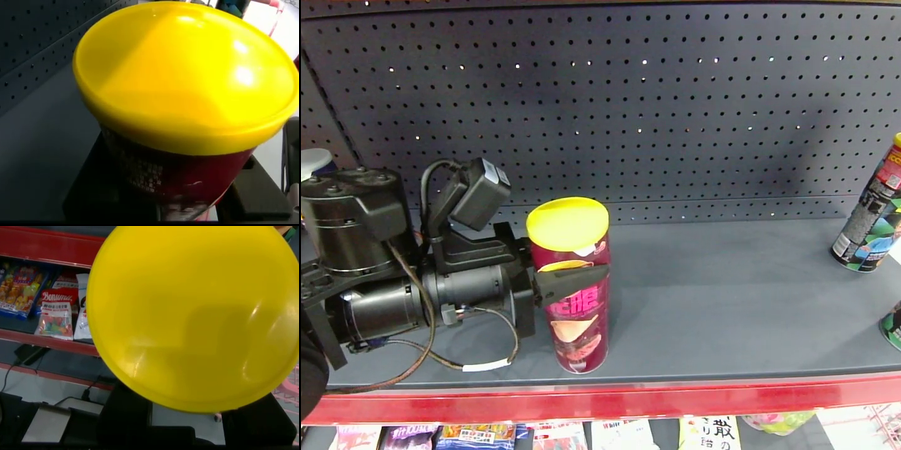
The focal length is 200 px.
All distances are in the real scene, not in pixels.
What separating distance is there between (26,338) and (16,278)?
219mm

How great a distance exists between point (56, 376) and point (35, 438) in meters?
0.89

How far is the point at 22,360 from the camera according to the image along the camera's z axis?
3.566 ft

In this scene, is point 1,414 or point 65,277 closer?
point 1,414

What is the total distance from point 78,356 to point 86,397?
0.22 metres

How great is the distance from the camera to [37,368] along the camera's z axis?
1.11m

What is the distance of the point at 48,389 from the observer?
1112 mm

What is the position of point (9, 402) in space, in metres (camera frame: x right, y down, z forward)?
(-0.215, 0.100, 0.332)

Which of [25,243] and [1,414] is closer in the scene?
[25,243]

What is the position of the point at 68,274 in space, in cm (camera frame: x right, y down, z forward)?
(-29.6, -23.5, 77.2)

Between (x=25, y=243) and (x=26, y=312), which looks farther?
(x=26, y=312)

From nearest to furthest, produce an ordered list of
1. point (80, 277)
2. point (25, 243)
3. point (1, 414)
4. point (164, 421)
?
point (25, 243)
point (1, 414)
point (80, 277)
point (164, 421)

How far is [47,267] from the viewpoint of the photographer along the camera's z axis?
774 mm

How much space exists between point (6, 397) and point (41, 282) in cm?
52.1

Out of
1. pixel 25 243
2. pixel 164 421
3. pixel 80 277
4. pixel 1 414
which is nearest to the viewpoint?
pixel 25 243

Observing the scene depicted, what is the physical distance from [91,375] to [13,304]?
0.49 meters

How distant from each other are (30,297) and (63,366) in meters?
0.47

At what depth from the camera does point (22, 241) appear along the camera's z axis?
26.7cm

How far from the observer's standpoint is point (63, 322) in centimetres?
68.0

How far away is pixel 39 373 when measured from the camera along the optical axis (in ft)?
3.65

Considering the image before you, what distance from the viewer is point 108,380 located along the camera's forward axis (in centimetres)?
104.9

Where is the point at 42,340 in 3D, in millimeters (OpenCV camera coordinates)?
(-352, 9, 704)

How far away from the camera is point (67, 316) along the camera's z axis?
2.223 feet
